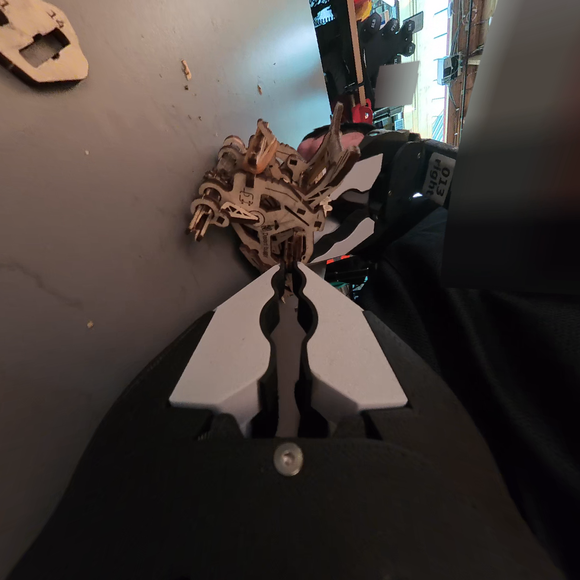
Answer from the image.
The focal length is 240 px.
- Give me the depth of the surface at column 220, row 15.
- ~16.7 cm
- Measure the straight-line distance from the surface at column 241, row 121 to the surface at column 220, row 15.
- ~6.7 cm
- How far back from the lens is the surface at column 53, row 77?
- ~7.0 cm
